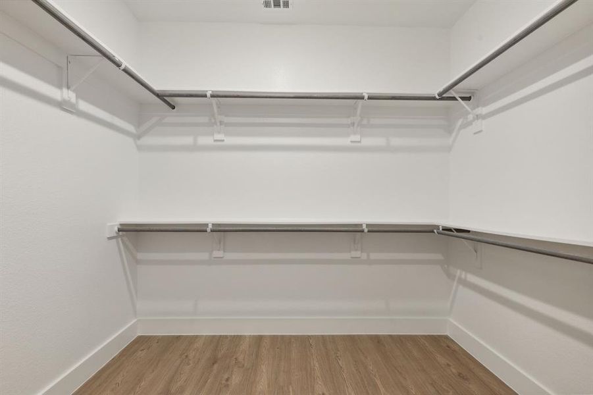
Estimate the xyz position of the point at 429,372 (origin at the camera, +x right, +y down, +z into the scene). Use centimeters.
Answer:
(92, 122, 192)

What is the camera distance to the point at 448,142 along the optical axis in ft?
8.41

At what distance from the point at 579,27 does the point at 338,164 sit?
1.64 metres

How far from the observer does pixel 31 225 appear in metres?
1.44

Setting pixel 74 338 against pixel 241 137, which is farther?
pixel 241 137

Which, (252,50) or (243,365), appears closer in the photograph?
(243,365)

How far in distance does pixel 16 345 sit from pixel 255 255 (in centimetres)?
154

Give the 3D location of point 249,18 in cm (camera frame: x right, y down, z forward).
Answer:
(-41, -157, 244)

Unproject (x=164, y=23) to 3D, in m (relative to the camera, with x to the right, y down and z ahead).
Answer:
(-1.18, -1.56, 2.48)

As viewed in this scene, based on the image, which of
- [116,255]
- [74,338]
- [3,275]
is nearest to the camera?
[3,275]

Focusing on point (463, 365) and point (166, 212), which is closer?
point (463, 365)

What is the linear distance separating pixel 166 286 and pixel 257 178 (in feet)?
4.14

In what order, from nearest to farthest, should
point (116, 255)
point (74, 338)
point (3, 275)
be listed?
point (3, 275) < point (74, 338) < point (116, 255)

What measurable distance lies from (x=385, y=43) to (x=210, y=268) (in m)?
2.60

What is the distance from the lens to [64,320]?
64.9 inches

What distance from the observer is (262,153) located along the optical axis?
2.52 m

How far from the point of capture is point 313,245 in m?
2.53

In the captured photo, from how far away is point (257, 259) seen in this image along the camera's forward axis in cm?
251

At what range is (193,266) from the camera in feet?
8.18

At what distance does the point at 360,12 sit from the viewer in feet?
7.70

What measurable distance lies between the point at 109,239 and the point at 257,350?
1415 mm

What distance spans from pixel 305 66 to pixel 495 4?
146 cm

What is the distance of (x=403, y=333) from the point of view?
249cm
